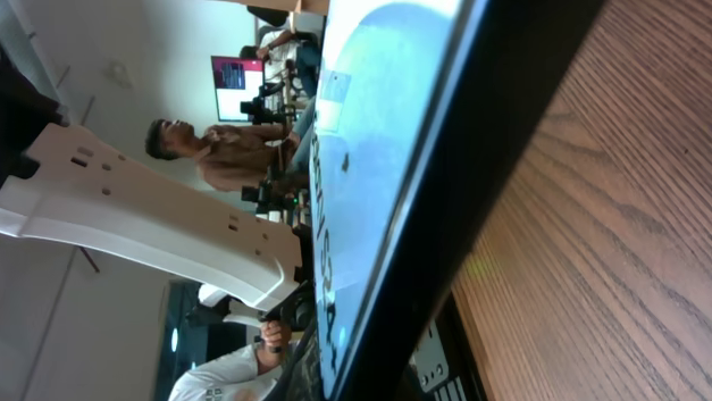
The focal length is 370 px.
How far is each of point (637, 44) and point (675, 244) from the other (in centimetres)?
9.8

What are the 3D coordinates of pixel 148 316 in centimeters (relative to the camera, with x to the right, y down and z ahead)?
(-196.5, 109.6, 345.0)

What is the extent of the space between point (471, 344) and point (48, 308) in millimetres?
3996

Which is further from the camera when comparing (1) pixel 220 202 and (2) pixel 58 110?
(1) pixel 220 202

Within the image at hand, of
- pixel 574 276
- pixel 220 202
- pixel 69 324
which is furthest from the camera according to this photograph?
pixel 69 324

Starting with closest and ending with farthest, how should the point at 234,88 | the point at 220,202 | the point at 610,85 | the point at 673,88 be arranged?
the point at 673,88, the point at 610,85, the point at 220,202, the point at 234,88

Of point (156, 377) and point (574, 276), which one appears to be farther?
point (156, 377)

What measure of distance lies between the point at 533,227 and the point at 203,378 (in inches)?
56.76

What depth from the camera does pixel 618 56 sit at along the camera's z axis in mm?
190

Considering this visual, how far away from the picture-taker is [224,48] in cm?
322.8

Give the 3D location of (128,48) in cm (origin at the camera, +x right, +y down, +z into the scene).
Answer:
(-200.6, -134.5, 321.8)

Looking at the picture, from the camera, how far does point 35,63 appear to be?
9.766ft

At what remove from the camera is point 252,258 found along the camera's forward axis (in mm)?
275

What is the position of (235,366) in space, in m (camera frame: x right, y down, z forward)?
(-0.455, 0.627, 1.383)

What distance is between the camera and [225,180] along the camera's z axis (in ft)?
4.885

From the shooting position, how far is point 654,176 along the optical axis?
6.78 inches

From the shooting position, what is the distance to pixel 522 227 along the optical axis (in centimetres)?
26.0

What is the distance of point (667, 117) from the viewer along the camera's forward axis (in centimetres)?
16.7

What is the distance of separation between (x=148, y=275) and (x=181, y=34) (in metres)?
2.252

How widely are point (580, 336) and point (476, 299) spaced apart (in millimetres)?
107

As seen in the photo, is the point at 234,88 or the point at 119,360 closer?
the point at 234,88

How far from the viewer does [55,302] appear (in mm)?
3171

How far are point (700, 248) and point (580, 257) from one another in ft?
0.198
